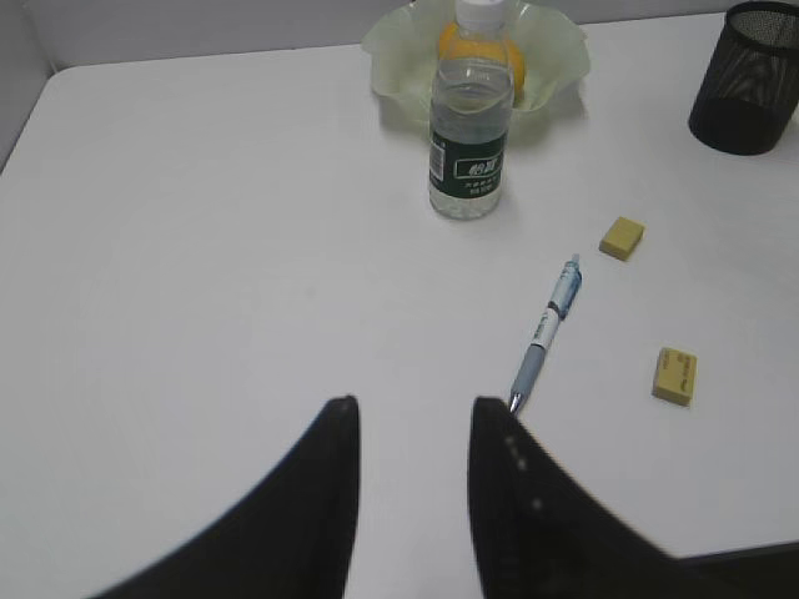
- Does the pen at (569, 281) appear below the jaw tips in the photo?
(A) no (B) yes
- A
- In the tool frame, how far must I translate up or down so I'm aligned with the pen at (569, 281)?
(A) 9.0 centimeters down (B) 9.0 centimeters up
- A
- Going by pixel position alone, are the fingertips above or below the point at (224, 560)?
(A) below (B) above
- B
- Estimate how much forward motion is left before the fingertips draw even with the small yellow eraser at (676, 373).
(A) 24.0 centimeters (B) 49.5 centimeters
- A
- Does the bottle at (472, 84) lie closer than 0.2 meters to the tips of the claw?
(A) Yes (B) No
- B
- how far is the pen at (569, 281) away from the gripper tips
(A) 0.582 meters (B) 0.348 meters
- B
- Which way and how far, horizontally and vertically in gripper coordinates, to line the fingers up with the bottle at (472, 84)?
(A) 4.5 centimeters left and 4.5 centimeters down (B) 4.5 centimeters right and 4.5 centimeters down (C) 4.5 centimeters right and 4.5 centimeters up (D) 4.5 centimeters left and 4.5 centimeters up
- C
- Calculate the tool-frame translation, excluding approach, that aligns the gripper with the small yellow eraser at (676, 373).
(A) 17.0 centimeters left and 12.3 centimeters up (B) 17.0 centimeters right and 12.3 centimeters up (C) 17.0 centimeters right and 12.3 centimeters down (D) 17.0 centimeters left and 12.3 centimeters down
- C
